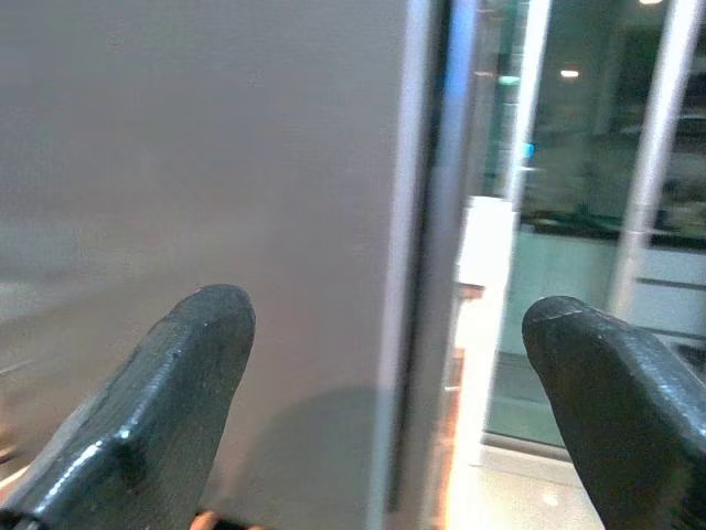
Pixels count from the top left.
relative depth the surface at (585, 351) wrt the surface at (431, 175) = -19.7 centimeters
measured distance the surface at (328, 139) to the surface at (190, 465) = 23.1 centimeters
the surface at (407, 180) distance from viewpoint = 27.4 centimeters
